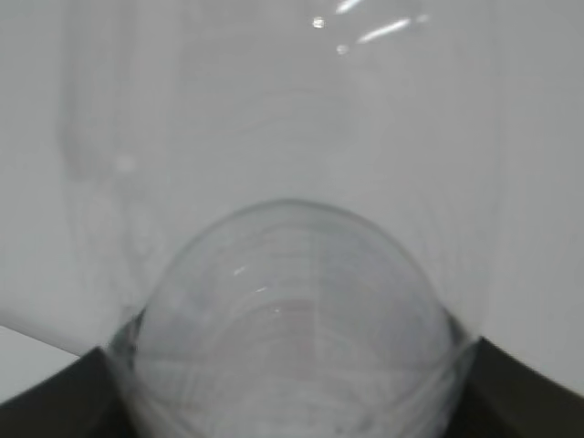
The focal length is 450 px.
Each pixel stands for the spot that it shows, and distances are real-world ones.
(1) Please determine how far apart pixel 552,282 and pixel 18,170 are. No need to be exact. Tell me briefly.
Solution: That's roughly 450 mm.
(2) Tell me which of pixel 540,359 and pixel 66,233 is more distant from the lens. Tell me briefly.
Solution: Pixel 66,233, I'd say.
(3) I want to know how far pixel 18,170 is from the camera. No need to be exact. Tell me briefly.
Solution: It's about 416 mm away.
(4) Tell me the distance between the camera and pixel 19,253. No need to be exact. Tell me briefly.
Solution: Pixel 19,253 sits about 456 mm away.
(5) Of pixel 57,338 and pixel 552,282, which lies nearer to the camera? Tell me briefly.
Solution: Pixel 552,282, it seems.
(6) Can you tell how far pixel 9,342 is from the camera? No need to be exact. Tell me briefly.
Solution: Close to 472 mm.
